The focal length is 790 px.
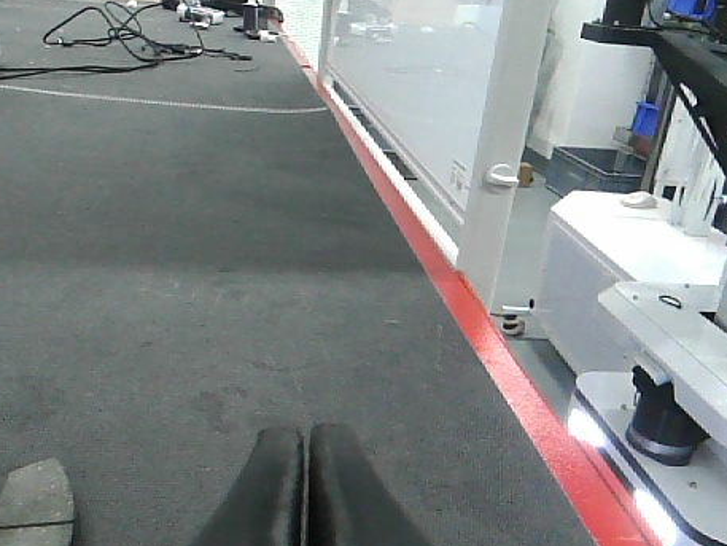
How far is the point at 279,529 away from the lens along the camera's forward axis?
9.0 cm

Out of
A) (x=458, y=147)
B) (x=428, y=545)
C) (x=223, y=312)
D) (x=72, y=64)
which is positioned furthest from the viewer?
(x=72, y=64)

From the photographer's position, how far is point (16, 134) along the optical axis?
0.993 meters

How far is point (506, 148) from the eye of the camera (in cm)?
68.1

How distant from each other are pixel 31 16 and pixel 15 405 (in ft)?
6.630

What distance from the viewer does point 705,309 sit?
1.428 m

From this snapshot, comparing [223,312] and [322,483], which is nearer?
[322,483]

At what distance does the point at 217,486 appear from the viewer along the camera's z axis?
1.284 ft

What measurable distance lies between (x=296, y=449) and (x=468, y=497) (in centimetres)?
31.8

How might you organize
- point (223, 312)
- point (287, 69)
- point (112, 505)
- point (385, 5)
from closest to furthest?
point (112, 505) → point (223, 312) → point (385, 5) → point (287, 69)

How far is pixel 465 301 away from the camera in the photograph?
64.7 centimetres

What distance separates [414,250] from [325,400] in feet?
0.975

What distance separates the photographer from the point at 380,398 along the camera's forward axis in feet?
1.612

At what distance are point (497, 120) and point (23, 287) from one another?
0.404 meters

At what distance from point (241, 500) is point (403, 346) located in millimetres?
469

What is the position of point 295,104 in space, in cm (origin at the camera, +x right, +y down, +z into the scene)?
(-12.2, -29.8, 139.6)

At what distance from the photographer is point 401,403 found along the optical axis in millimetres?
488

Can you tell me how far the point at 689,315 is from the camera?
1397mm

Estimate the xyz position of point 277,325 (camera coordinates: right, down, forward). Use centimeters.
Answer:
(-6.3, 3.9, 56.9)

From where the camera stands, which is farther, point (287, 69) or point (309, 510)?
point (287, 69)

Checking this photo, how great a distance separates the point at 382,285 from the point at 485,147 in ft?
0.491

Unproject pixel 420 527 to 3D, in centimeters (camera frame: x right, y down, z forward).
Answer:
(2.9, 13.0, 40.3)

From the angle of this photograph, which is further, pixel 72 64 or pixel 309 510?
pixel 72 64
